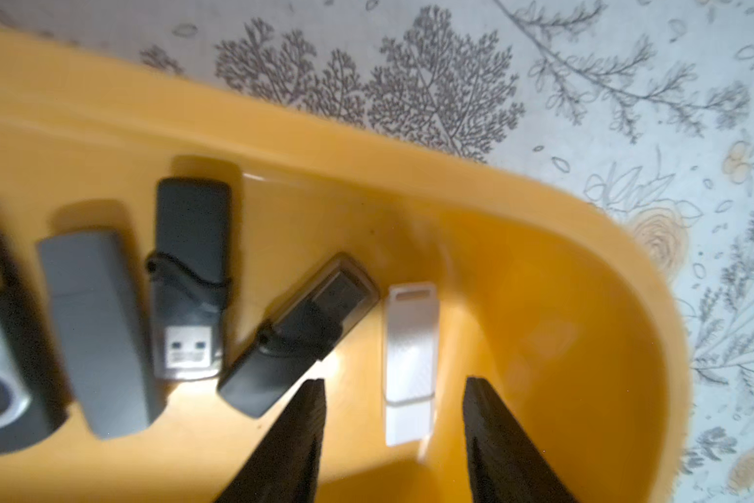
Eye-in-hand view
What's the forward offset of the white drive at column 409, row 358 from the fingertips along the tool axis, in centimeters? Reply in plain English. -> Close to 1.5 cm.
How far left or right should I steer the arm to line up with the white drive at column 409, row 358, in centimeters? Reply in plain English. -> For the white drive at column 409, row 358: 0.4 cm to the right.
